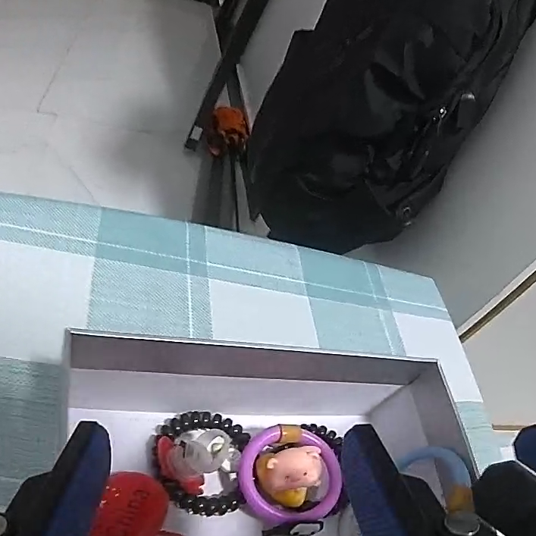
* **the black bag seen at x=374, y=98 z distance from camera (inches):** 15.5
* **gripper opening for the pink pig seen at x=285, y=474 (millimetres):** 29
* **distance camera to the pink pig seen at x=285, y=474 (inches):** 7.7
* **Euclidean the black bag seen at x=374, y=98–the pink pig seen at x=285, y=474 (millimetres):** 361
